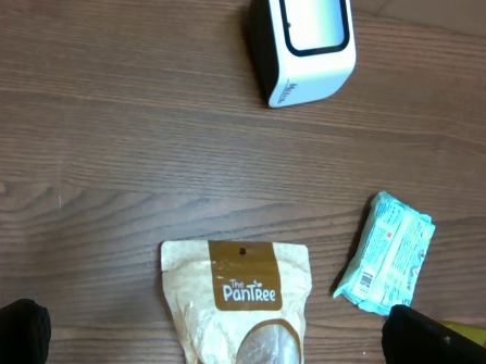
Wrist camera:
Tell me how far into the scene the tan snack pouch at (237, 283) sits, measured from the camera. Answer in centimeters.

31.5 cm

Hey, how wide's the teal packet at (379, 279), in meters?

0.071 m

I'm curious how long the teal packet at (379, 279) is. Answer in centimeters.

11.8 cm

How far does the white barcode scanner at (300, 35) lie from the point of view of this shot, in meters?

0.332 m

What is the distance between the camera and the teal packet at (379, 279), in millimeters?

359 mm

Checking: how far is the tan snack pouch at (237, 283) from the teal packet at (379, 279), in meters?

0.155 m

